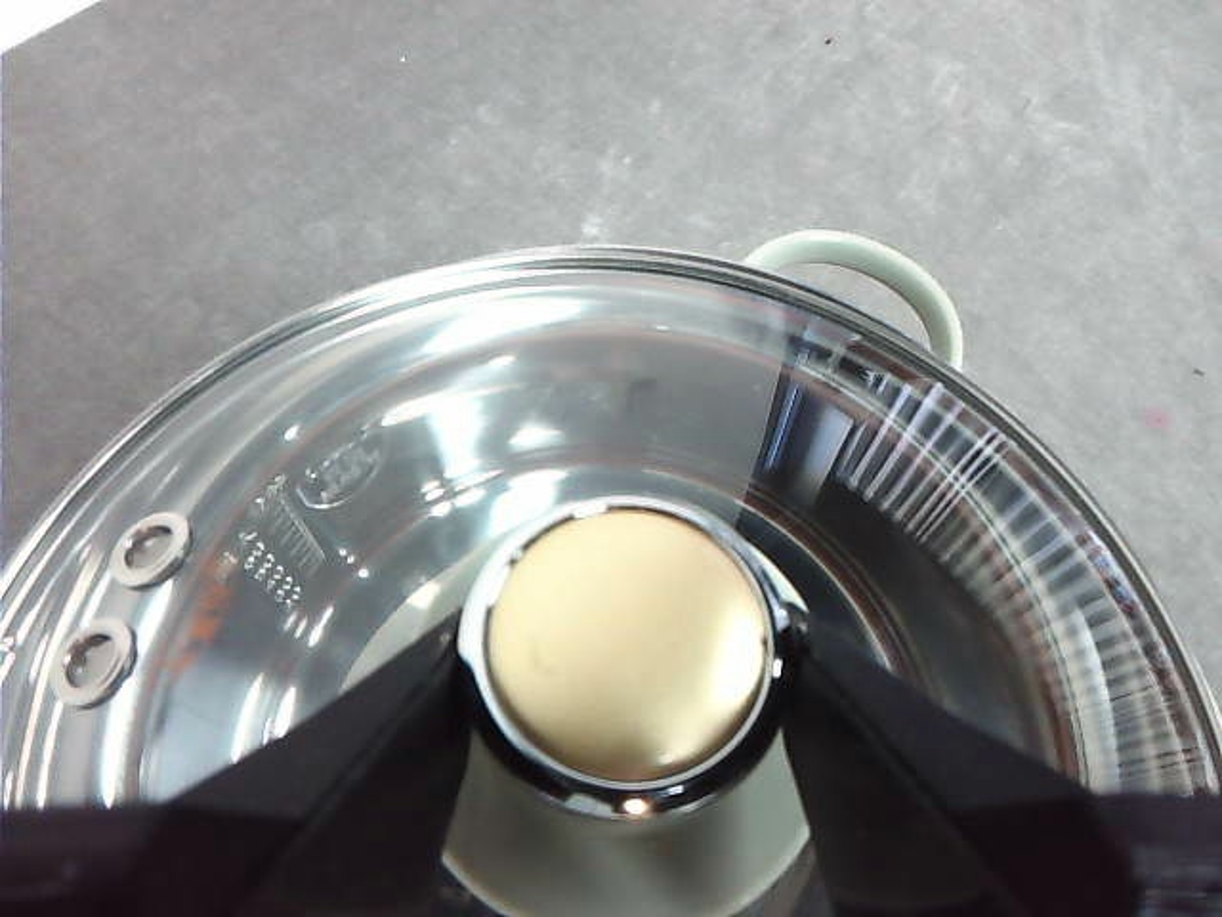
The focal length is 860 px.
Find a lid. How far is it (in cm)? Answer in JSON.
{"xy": [316, 501], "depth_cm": 21.5}
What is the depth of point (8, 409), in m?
0.348
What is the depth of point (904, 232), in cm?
42.3
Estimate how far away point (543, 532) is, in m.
0.113
